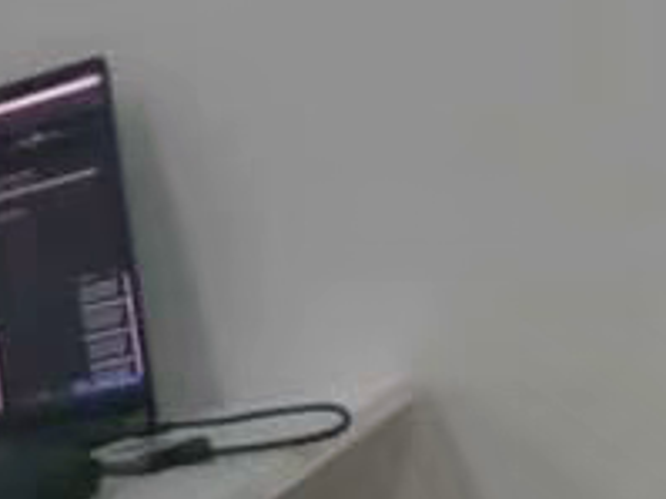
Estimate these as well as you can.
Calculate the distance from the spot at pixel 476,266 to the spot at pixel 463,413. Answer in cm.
Approximately 10.0 cm.
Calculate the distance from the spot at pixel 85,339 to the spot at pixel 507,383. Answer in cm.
Approximately 29.1 cm.
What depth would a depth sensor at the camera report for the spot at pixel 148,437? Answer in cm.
Approximately 67.9 cm.
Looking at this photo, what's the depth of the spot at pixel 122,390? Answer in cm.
Approximately 77.5 cm.
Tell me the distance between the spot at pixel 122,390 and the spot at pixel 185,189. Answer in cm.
Approximately 14.7 cm.
